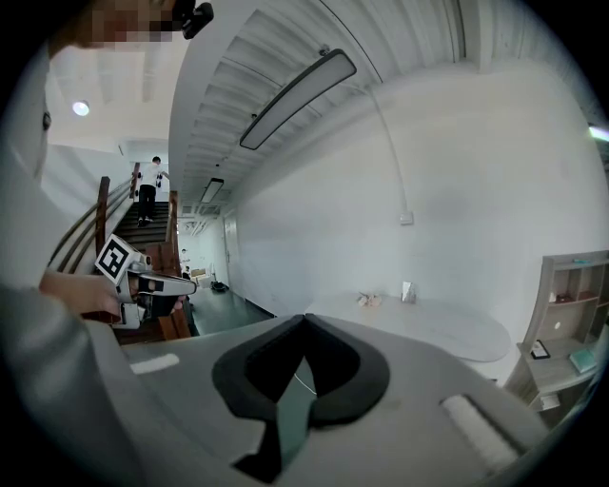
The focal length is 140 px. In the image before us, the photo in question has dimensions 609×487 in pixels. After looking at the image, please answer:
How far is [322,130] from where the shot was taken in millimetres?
1338

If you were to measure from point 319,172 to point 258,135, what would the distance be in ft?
2.339

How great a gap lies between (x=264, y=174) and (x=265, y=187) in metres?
0.241

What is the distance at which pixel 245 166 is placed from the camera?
2262 millimetres

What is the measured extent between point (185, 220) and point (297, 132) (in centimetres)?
430.5

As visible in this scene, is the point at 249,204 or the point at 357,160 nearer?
the point at 357,160

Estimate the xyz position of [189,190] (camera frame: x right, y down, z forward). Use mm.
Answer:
(-2522, -1197, 2572)

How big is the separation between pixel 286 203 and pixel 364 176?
100.8 cm

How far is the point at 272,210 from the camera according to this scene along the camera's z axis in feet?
6.565

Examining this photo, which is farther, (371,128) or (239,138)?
(239,138)

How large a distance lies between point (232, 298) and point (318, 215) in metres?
2.993

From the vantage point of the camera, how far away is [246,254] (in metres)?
2.666

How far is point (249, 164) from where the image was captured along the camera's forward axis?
2.187 metres

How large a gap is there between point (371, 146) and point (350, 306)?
130.0 centimetres

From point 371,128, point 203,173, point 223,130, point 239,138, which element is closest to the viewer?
point 371,128

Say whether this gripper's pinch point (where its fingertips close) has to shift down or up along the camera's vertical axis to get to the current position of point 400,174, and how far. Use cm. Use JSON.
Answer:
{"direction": "up", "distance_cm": 58.2}

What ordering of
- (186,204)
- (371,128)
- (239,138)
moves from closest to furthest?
(371,128) < (239,138) < (186,204)

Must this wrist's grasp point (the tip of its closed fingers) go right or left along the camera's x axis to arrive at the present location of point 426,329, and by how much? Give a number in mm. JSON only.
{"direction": "right", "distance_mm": 615}

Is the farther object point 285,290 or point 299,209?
point 285,290

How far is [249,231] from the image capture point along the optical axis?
2531mm

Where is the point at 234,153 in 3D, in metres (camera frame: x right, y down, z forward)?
(-1.039, -1.368, 1.816)

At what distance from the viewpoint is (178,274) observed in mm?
2029

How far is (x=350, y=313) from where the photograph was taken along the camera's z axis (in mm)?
850

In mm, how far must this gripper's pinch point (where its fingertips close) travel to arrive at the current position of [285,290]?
1906

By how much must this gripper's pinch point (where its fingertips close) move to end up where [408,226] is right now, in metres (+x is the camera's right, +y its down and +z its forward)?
(0.762, -0.182, 0.789)

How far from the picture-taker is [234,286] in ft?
10.928

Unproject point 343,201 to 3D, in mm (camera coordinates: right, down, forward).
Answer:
(366, -398, 1250)
